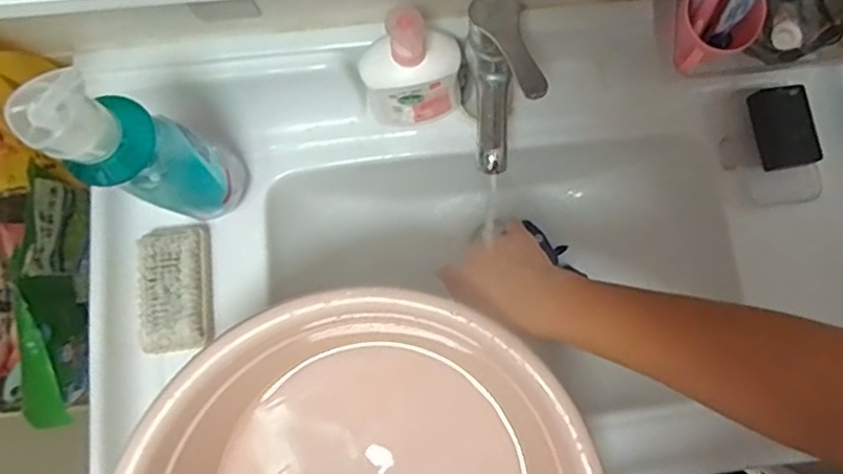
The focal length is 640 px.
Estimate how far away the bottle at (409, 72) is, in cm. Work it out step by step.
Edge pixels: (408, 5), (408, 126)
Actual span ~ 11.6 cm
Span in pixels = 126 - 5 = 121 px
Depth = focal length * actual span / span in pixels = 640 * 11.6 / 121 = 61.4 cm
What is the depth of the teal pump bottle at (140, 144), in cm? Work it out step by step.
Edge pixels: (13, 91), (234, 208)
Actual span ~ 20.0 cm
Span in pixels = sqrt((234 - 13)**2 + (208 - 91)**2) = 250 px
Depth = focal length * actual span / span in pixels = 640 * 20.0 / 250 = 51.2 cm
